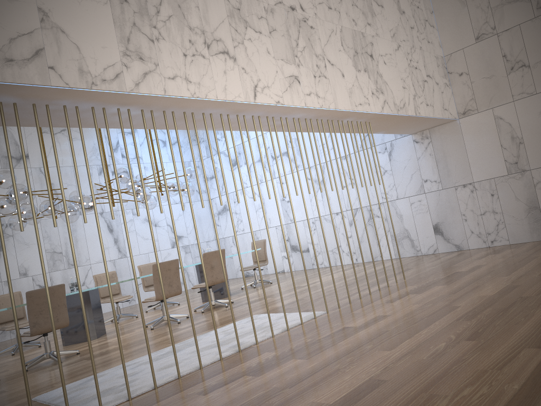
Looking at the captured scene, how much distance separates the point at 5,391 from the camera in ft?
16.6

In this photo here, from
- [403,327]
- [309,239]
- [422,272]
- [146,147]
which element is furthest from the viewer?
[146,147]

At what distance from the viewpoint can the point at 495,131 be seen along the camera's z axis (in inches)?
337

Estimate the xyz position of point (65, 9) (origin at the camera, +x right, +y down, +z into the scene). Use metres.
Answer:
(-1.63, -1.54, 3.73)

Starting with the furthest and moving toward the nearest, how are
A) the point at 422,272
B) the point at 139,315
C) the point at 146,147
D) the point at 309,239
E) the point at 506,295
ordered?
the point at 146,147, the point at 309,239, the point at 139,315, the point at 422,272, the point at 506,295

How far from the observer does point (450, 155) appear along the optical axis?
9166 mm

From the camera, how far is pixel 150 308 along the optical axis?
390 inches

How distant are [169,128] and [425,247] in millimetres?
6396

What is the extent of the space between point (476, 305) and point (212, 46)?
366cm

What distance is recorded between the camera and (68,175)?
11.6m

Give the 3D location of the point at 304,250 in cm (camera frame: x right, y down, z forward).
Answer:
(86, 123, 1202)

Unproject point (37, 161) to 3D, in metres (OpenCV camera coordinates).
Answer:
(-5.56, -0.99, 11.17)

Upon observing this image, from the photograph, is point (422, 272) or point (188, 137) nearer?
point (188, 137)

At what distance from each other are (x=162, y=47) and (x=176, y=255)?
965 centimetres

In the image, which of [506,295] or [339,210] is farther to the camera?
[339,210]

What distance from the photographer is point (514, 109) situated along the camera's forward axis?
27.2 ft

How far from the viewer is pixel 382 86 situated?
7.13 m

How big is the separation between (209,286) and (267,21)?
4667 millimetres

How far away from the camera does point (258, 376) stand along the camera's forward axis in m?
3.70

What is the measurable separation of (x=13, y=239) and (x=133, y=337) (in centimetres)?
532

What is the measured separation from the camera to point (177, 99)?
442cm

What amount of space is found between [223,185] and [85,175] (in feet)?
12.7

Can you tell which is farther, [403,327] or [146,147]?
[146,147]
